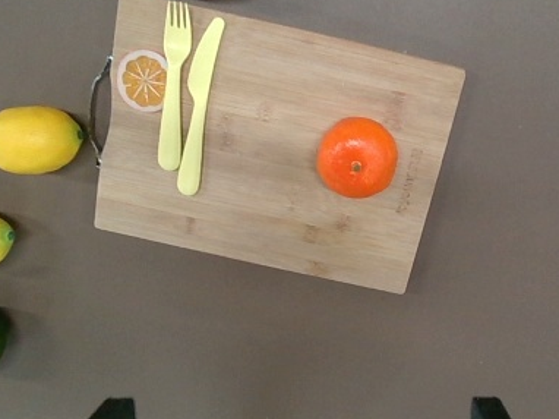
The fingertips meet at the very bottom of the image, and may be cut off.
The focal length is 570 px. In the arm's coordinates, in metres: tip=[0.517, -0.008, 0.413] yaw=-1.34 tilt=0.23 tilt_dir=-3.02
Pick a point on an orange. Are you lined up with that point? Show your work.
Orange: pixel (357, 153)
Where the gripper would land: (339, 143)
Offset right in the picture ≈ 0.016 m
Offset up in the picture ≈ -0.008 m
Picture right, in the arm's axes = (cos(yaw), sin(yaw)) = (cos(-1.34), sin(-1.34)) = (0.229, -0.973)
Picture up, in the arm's axes = (-sin(yaw), cos(yaw)) = (0.973, 0.229)
Move = offset right · picture right + offset up · picture up = 0.016 · (0.229, -0.973) + (-0.008) · (0.973, 0.229) = (-0.004, -0.017) m
Goal = tip + move = (0.517, -0.008) + (-0.004, -0.017) = (0.513, -0.025) m
Distance to move = √((-0.004)² + (-0.017)²) = 0.017 m
Lined up (within 0.02 m)? 0.017 < 0.02, so yes
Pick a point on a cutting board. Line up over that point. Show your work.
Cutting board: pixel (264, 210)
Where the gripper would land: (339, 143)
Offset right in the picture ≈ -0.078 m
Offset up in the picture ≈ -0.079 m
Picture right, in the arm's axes = (cos(yaw), sin(yaw)) = (cos(-1.34), sin(-1.34)) = (0.229, -0.973)
Picture up, in the arm's axes = (-sin(yaw), cos(yaw)) = (0.973, 0.229)
Move = offset right · picture right + offset up · picture up = -0.078 · (0.229, -0.973) + (-0.079) · (0.973, 0.229) = (-0.095, 0.058) m
Goal = tip + move = (0.517, -0.008) + (-0.095, 0.058) = (0.422, 0.050) m
Distance to move = √((-0.095)² + 0.058²) = 0.111 m
Already lined up (within 0.02 m)? 0.111 ≥ 0.02, so no
